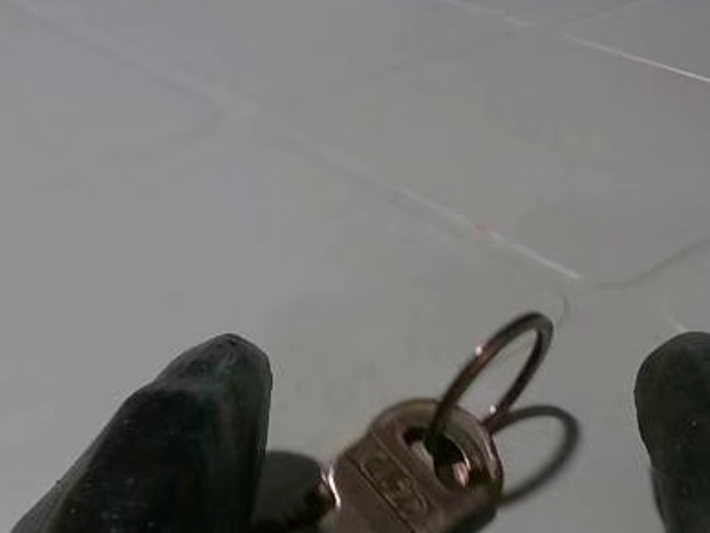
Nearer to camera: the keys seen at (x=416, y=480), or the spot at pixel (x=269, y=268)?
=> keys seen at (x=416, y=480)
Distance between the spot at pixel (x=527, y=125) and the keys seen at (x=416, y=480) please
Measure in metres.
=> 0.125
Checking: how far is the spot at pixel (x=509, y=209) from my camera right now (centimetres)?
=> 16.7
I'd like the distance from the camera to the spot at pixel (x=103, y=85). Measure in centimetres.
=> 22.2
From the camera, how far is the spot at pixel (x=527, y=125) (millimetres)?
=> 200
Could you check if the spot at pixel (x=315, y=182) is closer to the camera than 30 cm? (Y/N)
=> Y
